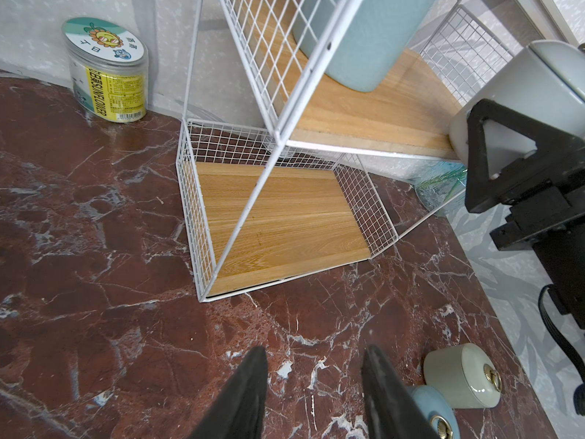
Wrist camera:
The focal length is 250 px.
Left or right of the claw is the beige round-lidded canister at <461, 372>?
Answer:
Right.
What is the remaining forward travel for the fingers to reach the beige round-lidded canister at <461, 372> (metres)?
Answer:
Roughly 0.153 metres ahead of the tips.
